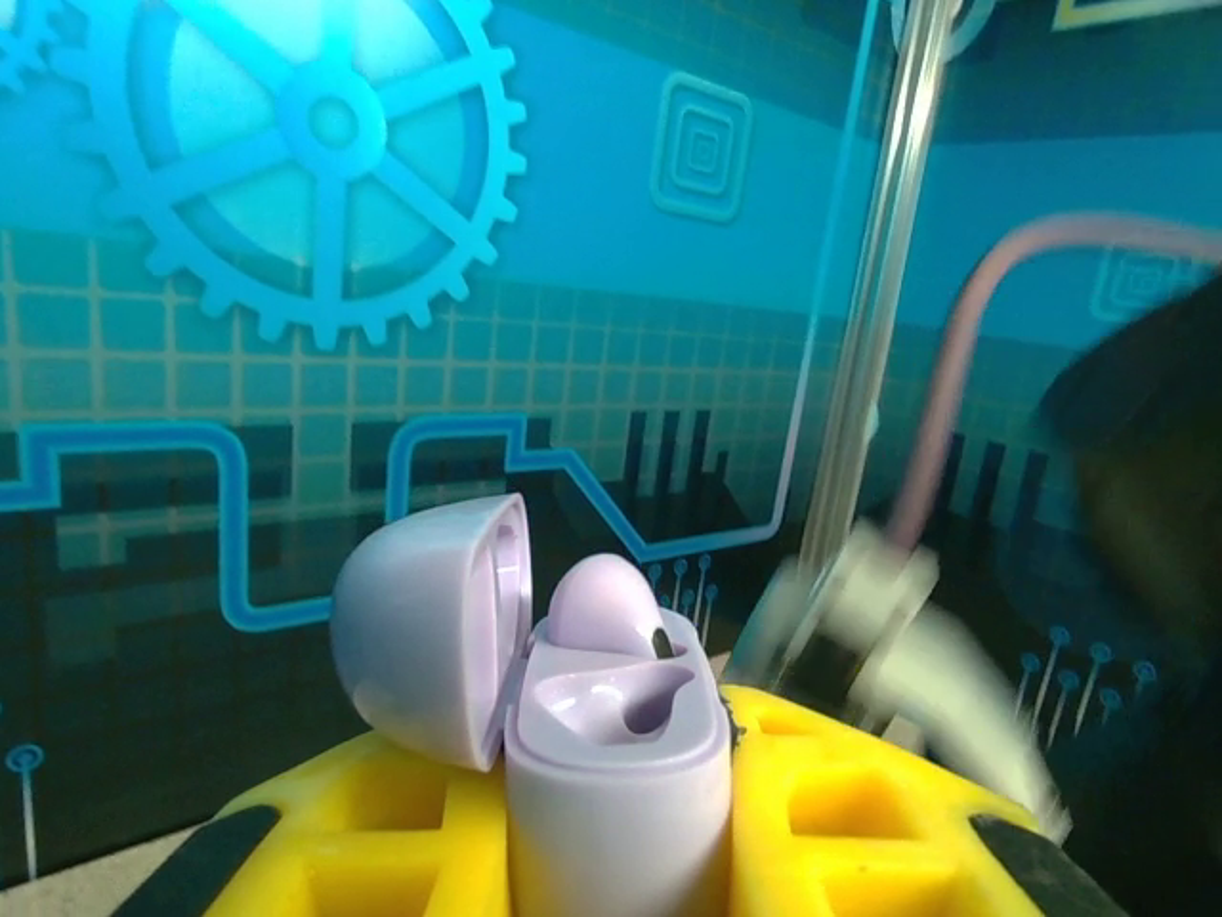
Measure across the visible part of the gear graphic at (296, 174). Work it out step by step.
True span ≈ 26.3 cm
Edges: (113, 174), (520, 174)
Span in pixels = 520 − 113 = 407 px
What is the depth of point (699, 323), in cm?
72.0
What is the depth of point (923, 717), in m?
0.17
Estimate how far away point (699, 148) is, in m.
0.67
